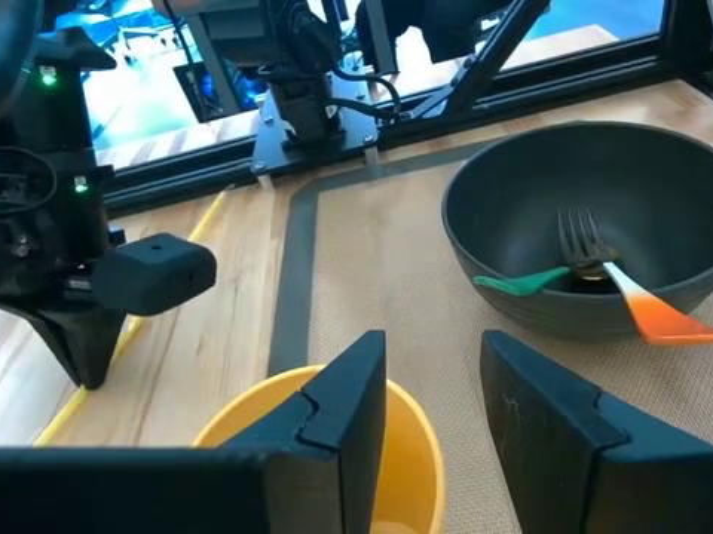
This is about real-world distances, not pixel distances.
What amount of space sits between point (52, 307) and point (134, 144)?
0.43m

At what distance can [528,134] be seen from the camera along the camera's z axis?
0.980ft

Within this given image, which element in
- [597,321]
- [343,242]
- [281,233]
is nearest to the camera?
[597,321]

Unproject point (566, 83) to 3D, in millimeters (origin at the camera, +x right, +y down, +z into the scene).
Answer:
(202, -177, 448)

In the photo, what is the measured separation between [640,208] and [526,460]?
0.26 metres

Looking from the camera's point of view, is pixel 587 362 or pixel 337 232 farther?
pixel 337 232

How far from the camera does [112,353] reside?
333mm

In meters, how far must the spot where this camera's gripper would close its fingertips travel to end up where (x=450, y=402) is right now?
0.17

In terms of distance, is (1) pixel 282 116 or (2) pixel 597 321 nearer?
(2) pixel 597 321

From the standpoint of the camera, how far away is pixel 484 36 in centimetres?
44.7

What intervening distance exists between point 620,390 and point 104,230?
312mm

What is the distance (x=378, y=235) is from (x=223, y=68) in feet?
0.67

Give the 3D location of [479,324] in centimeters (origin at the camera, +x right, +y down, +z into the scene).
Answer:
(7.6, 3.6, 29.4)

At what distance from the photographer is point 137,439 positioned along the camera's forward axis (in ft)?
0.98

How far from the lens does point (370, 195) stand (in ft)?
1.41

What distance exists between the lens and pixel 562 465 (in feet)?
0.21

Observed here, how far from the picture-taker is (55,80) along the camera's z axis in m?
0.28

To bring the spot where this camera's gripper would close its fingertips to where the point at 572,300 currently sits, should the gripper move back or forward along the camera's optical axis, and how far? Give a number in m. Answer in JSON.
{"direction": "forward", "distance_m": 0.087}

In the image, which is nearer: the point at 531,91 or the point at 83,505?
the point at 83,505

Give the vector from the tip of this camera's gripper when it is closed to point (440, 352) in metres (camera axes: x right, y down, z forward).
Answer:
(0.033, 0.031, 0.179)

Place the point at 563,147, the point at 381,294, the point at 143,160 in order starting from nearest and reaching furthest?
the point at 563,147 → the point at 381,294 → the point at 143,160

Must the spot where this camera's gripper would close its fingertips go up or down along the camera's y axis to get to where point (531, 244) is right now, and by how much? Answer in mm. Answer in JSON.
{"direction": "up", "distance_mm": 35}

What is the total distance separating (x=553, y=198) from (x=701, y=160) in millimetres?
86

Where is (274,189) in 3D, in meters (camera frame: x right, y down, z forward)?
(-0.080, -0.076, 0.479)

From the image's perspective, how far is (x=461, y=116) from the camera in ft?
1.51

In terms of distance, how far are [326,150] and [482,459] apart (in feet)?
1.07

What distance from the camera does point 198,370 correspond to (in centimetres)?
32.8
